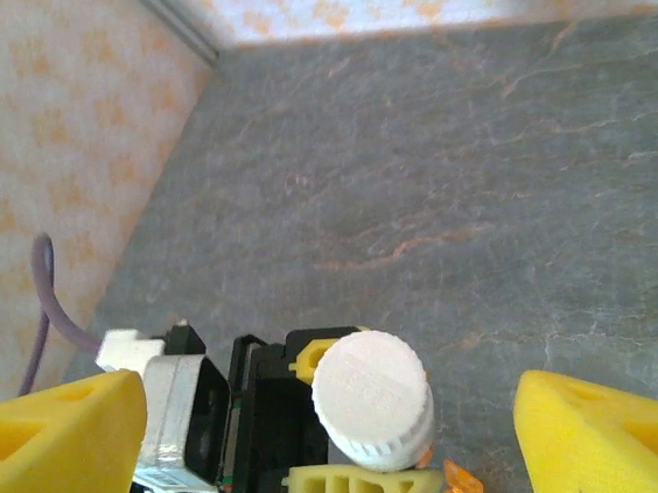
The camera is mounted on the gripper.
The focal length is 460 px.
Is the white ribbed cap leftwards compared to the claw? no
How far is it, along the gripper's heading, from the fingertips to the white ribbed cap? ~4.7cm
